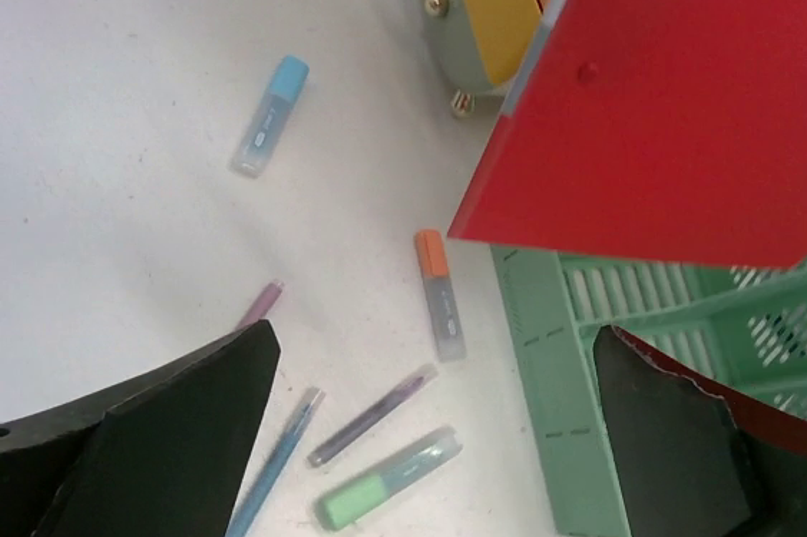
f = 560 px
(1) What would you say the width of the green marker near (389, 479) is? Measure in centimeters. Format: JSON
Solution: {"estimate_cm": 2.7}
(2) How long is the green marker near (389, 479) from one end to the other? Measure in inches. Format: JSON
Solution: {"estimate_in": 4.7}
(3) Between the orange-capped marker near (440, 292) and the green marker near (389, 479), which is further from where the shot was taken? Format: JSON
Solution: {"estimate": "orange-capped marker"}
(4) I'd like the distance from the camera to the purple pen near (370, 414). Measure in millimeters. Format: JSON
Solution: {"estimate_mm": 434}
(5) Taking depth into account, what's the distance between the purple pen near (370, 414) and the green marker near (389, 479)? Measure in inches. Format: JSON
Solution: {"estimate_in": 2.0}
